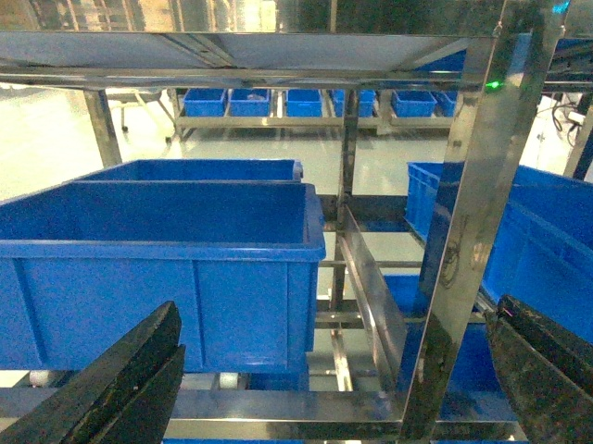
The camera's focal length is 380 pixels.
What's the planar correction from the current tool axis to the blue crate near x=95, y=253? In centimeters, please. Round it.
22 cm to the left, then 15 cm down
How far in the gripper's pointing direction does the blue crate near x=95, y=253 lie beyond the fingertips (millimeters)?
approx. 244 mm
